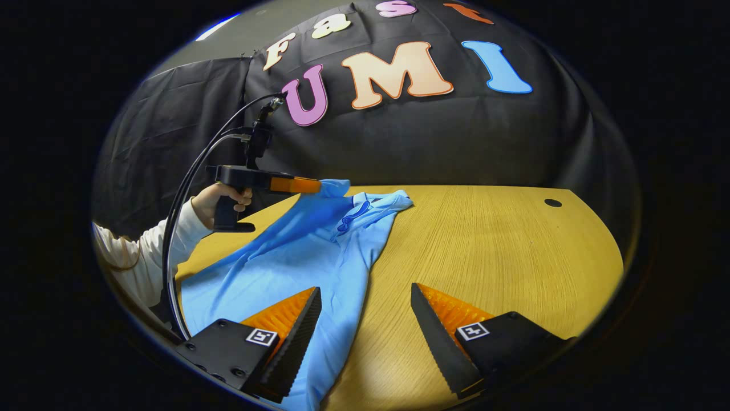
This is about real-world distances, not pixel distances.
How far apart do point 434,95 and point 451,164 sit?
26.7 cm

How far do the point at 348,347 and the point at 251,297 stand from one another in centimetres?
17.8

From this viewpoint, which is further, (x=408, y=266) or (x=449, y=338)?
(x=408, y=266)

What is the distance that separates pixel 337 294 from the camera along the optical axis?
20.7 centimetres

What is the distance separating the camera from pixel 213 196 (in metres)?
0.189

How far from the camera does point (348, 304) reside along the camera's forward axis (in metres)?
0.186

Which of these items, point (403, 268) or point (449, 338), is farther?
point (403, 268)

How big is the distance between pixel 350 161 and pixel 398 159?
20.2cm

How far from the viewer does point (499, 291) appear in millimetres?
155

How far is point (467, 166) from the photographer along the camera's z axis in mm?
506

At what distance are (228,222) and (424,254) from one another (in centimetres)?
30.7

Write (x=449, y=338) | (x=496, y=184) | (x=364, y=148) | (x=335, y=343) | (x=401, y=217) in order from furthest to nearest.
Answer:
(x=364, y=148)
(x=496, y=184)
(x=401, y=217)
(x=335, y=343)
(x=449, y=338)

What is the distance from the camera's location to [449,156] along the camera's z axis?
1.704 ft

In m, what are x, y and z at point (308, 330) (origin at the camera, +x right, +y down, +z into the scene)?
(-0.038, 0.089, 0.089)

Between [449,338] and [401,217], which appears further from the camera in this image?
[401,217]

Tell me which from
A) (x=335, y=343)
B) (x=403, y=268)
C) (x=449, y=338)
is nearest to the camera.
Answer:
(x=449, y=338)

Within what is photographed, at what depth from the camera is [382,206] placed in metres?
0.412

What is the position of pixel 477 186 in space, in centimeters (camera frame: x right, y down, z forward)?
(35.9, -8.7, 50.6)

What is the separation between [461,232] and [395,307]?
20.3cm

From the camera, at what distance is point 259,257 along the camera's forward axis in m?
0.316

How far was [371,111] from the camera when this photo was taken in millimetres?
554

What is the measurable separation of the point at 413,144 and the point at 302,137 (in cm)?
50.4

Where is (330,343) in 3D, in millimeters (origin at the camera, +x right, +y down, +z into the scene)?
(-36, 153, 135)
